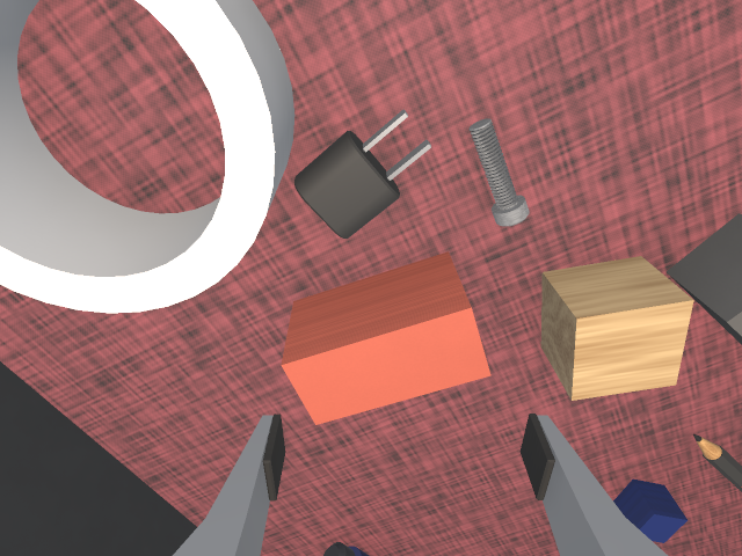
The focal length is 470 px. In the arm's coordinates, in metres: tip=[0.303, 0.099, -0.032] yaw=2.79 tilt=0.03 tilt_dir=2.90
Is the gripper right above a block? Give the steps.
Block: pixel (383, 341)
Where the gripper would land: (393, 352)
Gap right in the image ≈ -0.004 m
Gap up in the image ≈ 0.005 m
Image right, in the arm's axes = (cos(yaw), sin(yaw)) = (cos(2.79), sin(2.79)) = (-0.939, 0.344)
Image up, in the arm's axes = (-sin(yaw), cos(yaw)) = (-0.344, -0.939)
Move = gap right * image right + gap up * image up = -0.004 * (-0.939, 0.344) + 0.005 * (-0.344, -0.939) = (0.002, -0.006) m
New position = tip + move = (0.303, 0.099) + (0.002, -0.006) = (0.305, 0.093) m
Distance to move = sqrt(0.002^2 + (-0.006)^2) = 0.006 m
Lined up (within 0.02 m)? 0.006 < 0.02, so yes
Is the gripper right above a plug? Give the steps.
Plug: pixel (353, 181)
Where the gripper would land: (393, 352)
Gap right in the image ≈ -0.013 m
Gap up in the image ≈ 0.054 m
Image right, in the arm's axes = (cos(yaw), sin(yaw)) = (cos(2.79), sin(2.79)) = (-0.939, 0.344)
Image up, in the arm's axes = (-sin(yaw), cos(yaw)) = (-0.344, -0.939)
Move = gap right * image right + gap up * image up = -0.013 * (-0.939, 0.344) + 0.054 * (-0.344, -0.939) = (-0.006, -0.055) m
New position = tip + move = (0.303, 0.099) + (-0.006, -0.055) = (0.297, 0.044) m
Distance to move = sqrt((-0.006)^2 + (-0.055)^2) = 0.055 m
Lined up (within 0.02 m)? 0.055 >= 0.02, so no
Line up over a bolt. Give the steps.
Bolt: pixel (497, 176)
Where the gripper would land: (393, 352)
Gap right in the image ≈ 0.036 m
Gap up in the image ≈ 0.052 m
Image right, in the arm's axes = (cos(yaw), sin(yaw)) = (cos(2.79), sin(2.79)) = (-0.939, 0.344)
Image up, in the arm's axes = (-sin(yaw), cos(yaw)) = (-0.344, -0.939)
Move = gap right * image right + gap up * image up = 0.036 * (-0.939, 0.344) + 0.052 * (-0.344, -0.939) = (-0.052, -0.036) m
New position = tip + move = (0.303, 0.099) + (-0.052, -0.036) = (0.251, 0.063) m
Distance to move = sqrt((-0.052)^2 + (-0.036)^2) = 0.063 m
Lined up to begin with (within 0.02 m)? 0.063 >= 0.02, so no
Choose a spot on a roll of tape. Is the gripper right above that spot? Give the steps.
Roll of tape: pixel (124, 243)
Where the gripper would land: (393, 352)
Gap right in the image ≈ -0.087 m
Gap up in the image ≈ 0.035 m
Image right, in the arm's axes = (cos(yaw), sin(yaw)) = (cos(2.79), sin(2.79)) = (-0.939, 0.344)
Image up, in the arm's axes = (-sin(yaw), cos(yaw)) = (-0.344, -0.939)
Move = gap right * image right + gap up * image up = -0.087 * (-0.939, 0.344) + 0.035 * (-0.344, -0.939) = (0.070, -0.063) m
New position = tip + move = (0.303, 0.099) + (0.070, -0.063) = (0.373, 0.036) m
Distance to move = sqrt(0.070^2 + (-0.063)^2) = 0.094 m
Lined up (within 0.02 m)? 0.094 >= 0.02, so no
